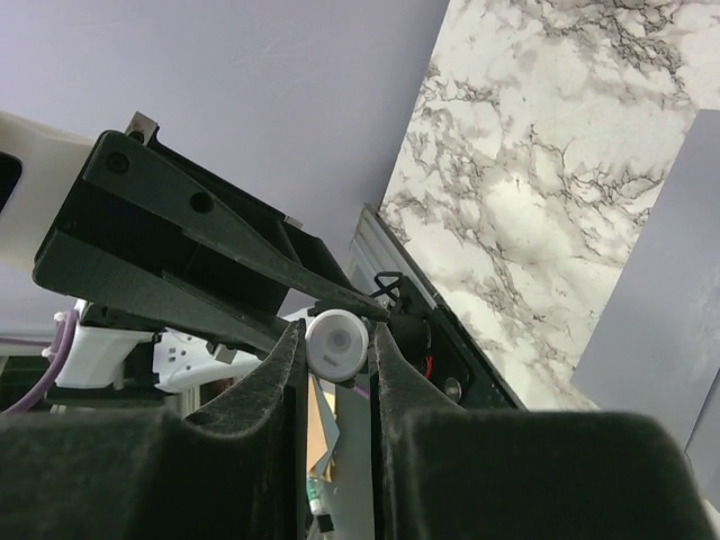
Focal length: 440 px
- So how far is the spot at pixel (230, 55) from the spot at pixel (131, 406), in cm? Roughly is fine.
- Around 45 centimeters.
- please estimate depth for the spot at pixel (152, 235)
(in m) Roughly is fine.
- Estimated at 0.18 meters.
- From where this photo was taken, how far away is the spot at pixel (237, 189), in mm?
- It's 195 millimeters away.
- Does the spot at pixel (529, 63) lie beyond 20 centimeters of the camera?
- Yes.
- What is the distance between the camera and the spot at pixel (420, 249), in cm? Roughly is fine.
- About 60 centimeters from the camera.
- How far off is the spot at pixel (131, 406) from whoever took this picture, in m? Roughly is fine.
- I'd say 0.49 meters.
